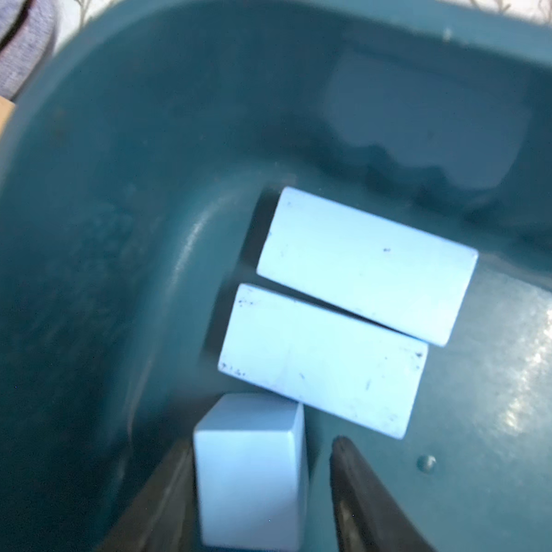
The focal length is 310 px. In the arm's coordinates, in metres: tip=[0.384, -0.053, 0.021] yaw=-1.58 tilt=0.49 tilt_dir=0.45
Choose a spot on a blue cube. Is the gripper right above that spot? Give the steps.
Blue cube: pixel (250, 471)
Spot straight below the gripper: (274, 447)
Offset right in the image ≈ -0.002 m
Offset up in the image ≈ 0.005 m (as if seen from straight overhead; perspective puts the point's pixel below the landing spot)
Image right, in the arm's axes = (cos(yaw), sin(yaw)) = (cos(-1.58), sin(-1.58)) = (-0.009, -1.000)
Image up, in the arm's axes = (-sin(yaw), cos(yaw)) = (1.000, -0.009)
Move = offset right × image right + offset up × image up = -0.002 × (-0.009, -1.000) + 0.005 × (1.000, -0.009) = (0.005, 0.002) m
Target = tip + move = (0.384, -0.053) + (0.005, 0.002) = (0.389, -0.051) m
Length of the move = √(0.005² + 0.002²) = 0.005 m
Lined up (within 0.02 m)? 0.005 < 0.02, so yes
